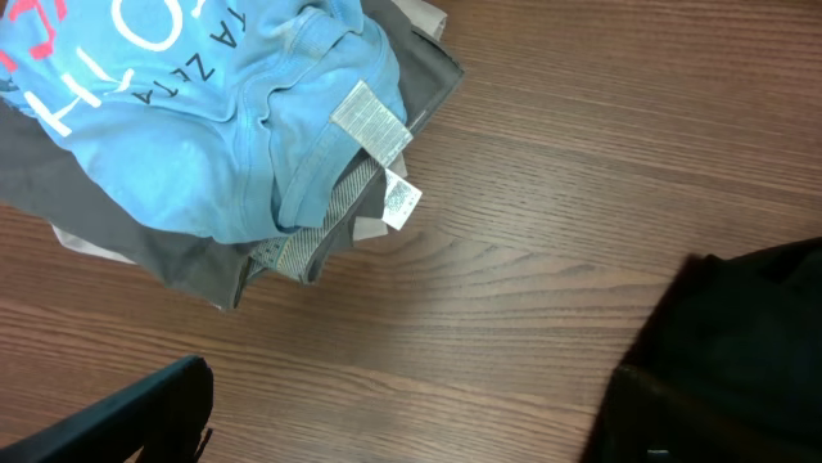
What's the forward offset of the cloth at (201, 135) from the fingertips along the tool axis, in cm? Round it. 17cm
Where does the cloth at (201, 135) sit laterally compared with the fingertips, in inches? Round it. left 5in
